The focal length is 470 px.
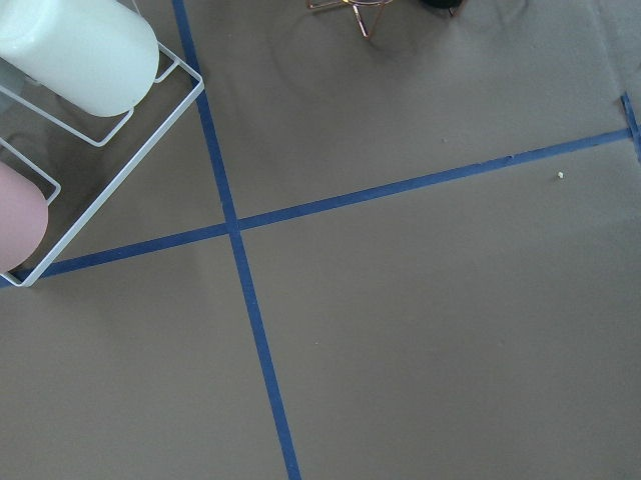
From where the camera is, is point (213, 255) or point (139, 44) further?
point (213, 255)

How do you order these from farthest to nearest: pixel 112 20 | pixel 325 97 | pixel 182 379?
pixel 325 97 > pixel 182 379 > pixel 112 20

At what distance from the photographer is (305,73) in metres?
0.429

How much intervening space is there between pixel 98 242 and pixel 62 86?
5.75 inches

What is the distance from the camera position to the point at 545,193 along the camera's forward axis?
44.2cm

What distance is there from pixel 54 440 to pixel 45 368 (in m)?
0.058

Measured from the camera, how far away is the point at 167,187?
15.92 inches

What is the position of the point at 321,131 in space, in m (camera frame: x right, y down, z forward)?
(0.000, -0.102, 0.425)

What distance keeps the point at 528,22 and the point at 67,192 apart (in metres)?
0.460

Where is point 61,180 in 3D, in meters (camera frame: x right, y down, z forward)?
(-0.219, -0.053, 0.394)

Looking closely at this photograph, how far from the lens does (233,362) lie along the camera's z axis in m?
0.395

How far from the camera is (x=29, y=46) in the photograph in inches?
9.92

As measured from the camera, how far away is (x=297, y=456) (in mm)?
392

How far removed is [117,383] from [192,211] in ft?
0.509

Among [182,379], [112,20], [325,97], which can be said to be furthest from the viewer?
[325,97]

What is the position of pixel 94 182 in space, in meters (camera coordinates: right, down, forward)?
(-0.193, -0.051, 0.396)

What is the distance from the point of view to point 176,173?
1.334 ft

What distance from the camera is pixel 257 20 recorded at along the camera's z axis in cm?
42.9

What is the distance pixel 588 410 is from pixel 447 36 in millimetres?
374

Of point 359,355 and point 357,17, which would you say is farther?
point 357,17

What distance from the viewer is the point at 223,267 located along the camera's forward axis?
402 millimetres

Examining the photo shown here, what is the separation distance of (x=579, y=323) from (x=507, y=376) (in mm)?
86

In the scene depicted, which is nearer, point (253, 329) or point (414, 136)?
point (253, 329)
